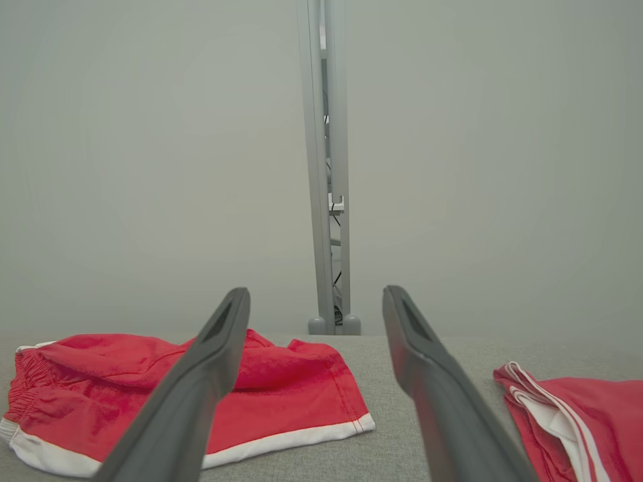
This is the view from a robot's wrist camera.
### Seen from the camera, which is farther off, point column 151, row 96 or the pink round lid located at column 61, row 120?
No pink round lid visible

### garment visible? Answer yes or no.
Yes

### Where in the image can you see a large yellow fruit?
No large yellow fruit in view

